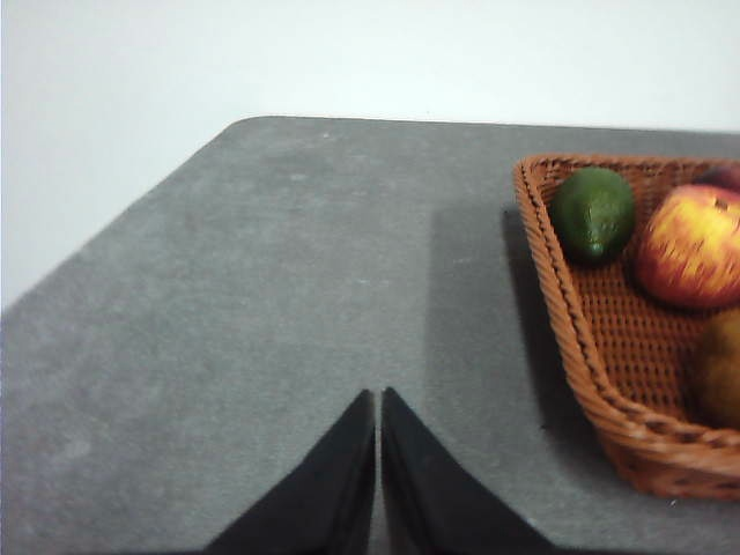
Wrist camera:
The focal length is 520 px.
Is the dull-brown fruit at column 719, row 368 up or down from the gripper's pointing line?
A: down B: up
A

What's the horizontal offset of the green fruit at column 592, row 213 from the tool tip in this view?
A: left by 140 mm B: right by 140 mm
B

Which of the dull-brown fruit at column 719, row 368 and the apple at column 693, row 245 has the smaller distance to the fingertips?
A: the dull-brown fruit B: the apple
A

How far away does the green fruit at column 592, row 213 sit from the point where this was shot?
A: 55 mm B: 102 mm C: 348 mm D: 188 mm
C

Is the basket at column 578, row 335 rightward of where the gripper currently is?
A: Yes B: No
A

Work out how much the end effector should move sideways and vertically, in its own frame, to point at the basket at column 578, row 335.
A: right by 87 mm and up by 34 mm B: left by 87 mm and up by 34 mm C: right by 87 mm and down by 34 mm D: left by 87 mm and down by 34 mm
C

